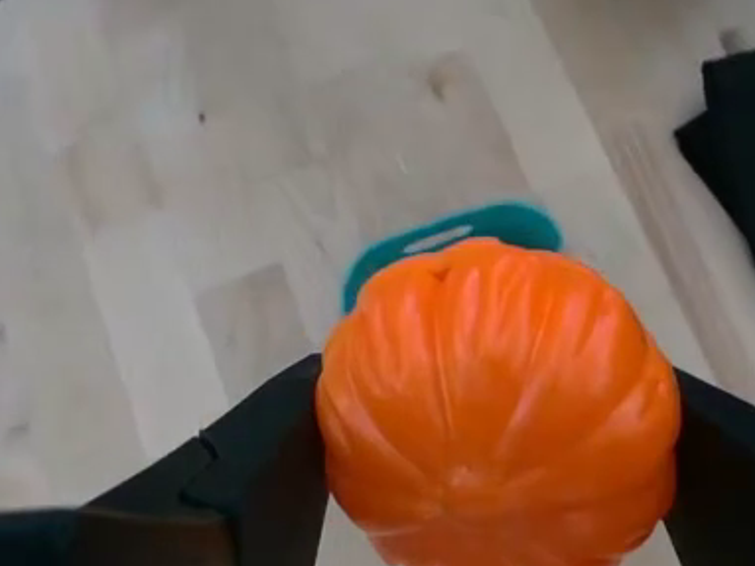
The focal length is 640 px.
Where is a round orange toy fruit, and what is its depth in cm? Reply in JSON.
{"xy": [499, 403], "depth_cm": 7.4}
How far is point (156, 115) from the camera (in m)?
0.347
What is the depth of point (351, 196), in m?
0.342
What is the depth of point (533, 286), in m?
0.081
